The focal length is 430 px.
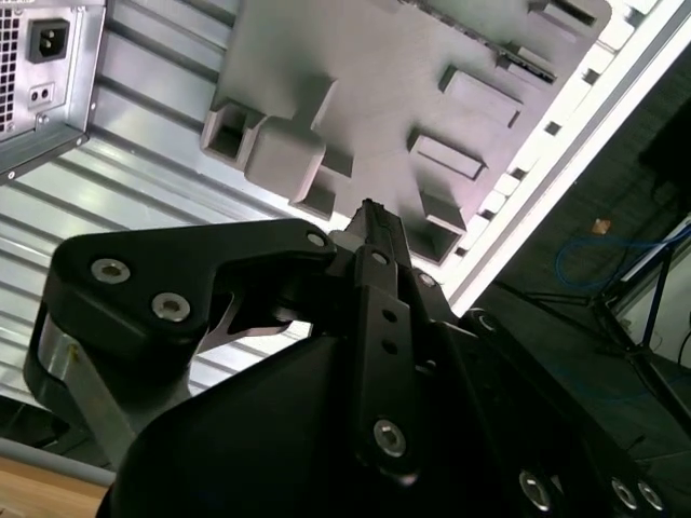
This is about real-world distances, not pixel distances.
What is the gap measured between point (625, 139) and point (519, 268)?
1.462ft

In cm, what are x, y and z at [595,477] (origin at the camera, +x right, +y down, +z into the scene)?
(4.7, 4.2, 7.9)

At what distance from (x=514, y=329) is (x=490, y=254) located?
1.19 m

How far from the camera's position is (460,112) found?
0.30 metres

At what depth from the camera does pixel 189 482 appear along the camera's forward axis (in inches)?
2.09

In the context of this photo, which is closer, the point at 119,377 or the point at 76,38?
the point at 119,377

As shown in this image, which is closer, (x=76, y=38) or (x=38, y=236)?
(x=76, y=38)

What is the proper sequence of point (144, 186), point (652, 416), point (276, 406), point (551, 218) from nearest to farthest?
point (276, 406)
point (144, 186)
point (551, 218)
point (652, 416)

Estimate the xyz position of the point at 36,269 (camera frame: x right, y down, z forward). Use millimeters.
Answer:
(-292, 13, 402)

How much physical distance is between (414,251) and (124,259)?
0.26 meters

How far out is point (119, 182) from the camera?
35.0 centimetres

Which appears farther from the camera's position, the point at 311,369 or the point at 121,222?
the point at 121,222

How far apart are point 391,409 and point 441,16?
262mm

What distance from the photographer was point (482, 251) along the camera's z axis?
368mm

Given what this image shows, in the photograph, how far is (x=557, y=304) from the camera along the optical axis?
4.300 ft

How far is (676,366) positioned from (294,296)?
5.478ft

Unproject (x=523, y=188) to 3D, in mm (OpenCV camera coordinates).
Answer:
(141, -53, 335)

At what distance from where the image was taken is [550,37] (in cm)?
27.3

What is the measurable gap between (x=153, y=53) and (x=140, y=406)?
0.986 feet

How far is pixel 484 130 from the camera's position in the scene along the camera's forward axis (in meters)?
0.31

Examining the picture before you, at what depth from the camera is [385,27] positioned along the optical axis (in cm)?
27.6

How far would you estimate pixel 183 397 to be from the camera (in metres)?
0.07

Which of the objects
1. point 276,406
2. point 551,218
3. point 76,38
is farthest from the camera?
point 551,218
